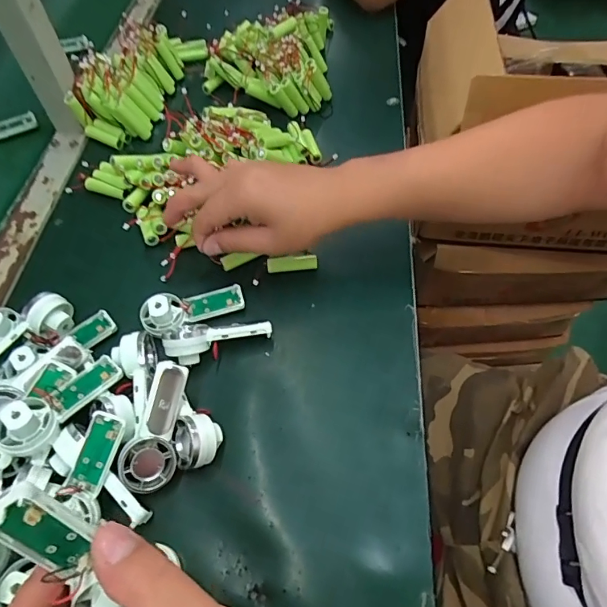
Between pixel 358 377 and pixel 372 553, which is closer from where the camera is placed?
pixel 372 553

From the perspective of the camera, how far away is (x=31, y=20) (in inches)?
18.06

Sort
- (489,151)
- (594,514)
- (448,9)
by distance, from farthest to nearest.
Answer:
(448,9)
(489,151)
(594,514)

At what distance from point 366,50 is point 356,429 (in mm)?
590

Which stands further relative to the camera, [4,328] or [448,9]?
[448,9]

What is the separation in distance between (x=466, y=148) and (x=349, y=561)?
338 millimetres

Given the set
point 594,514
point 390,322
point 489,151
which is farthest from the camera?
point 390,322

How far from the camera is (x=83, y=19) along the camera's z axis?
146.3 cm

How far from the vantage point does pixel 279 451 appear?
0.364 meters

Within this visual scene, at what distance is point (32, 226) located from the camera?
1.611ft

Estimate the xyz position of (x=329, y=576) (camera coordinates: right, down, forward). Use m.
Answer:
(0.019, 0.195, 0.322)

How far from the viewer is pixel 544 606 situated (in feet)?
1.188

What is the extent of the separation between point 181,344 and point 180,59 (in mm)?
457

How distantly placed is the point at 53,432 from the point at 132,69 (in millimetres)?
452

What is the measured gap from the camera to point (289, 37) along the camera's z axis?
57.8 centimetres

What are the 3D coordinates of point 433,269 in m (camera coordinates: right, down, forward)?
(0.190, -0.050, 0.657)

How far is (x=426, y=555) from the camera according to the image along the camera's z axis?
32.4 cm

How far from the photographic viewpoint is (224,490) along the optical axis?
34.7 cm

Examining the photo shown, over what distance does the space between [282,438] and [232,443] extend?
0.134 feet

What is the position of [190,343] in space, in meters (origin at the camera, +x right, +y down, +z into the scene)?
(-0.095, 0.033, 0.378)

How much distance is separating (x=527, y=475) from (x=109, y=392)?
0.373 m

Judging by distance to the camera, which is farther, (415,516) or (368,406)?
(368,406)

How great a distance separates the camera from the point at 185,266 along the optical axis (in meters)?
0.458
